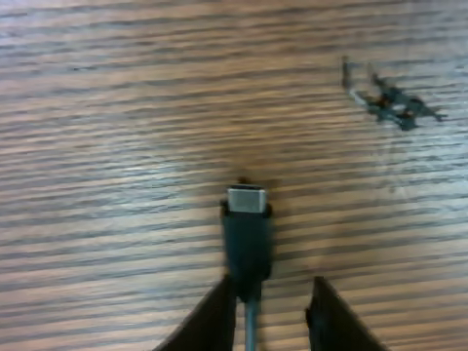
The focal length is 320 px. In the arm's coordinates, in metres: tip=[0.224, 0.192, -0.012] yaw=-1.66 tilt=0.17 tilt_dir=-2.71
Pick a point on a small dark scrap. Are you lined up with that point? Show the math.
Small dark scrap: at (389, 100)
Spot straight below the gripper: (272, 286)
Gap right in the image ≈ 0.024 m
Gap up in the image ≈ 0.058 m
Image right, in the arm's axes = (cos(yaw), sin(yaw)) = (cos(-1.66), sin(-1.66)) = (-0.089, -0.996)
Image up, in the arm's axes = (-sin(yaw), cos(yaw)) = (0.996, -0.089)
Move = gap right · image right + gap up · image up = 0.024 · (-0.089, -0.996) + 0.058 · (0.996, -0.089) = (0.056, -0.029) m
New position = tip + move = (0.224, 0.192) + (0.056, -0.029) = (0.280, 0.163) m
Length of the move = √(0.056² + (-0.029)²) = 0.063 m
Lined up (within 0.02 m)? 0.063 ≥ 0.02, so no
